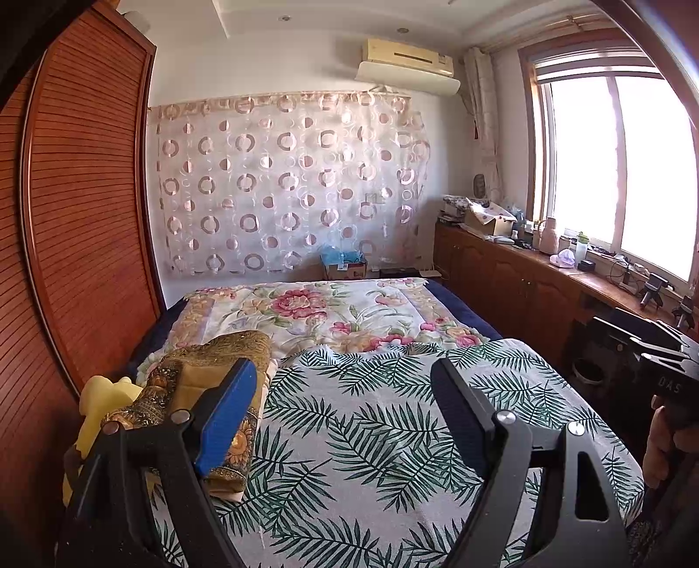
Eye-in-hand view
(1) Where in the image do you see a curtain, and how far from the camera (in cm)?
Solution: 284,184, 185.0 centimetres
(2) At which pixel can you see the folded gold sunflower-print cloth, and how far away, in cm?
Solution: 205,376, 31.1 centimetres
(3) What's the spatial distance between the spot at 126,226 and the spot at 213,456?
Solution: Straight line: 117.0 centimetres.
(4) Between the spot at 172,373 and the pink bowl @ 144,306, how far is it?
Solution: I can't answer that: there isn't a pink bowl in the photo.
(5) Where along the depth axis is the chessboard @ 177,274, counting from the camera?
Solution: I can't spot any chessboard.
